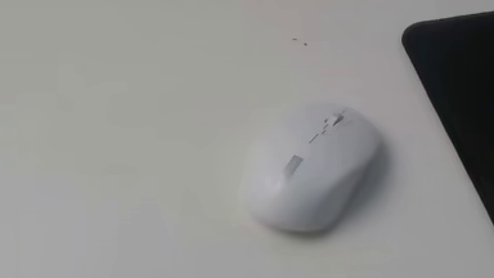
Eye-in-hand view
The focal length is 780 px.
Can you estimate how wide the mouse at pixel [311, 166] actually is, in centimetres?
Best guess: 6.3 centimetres.

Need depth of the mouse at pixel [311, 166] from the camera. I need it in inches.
18.1 inches or so.

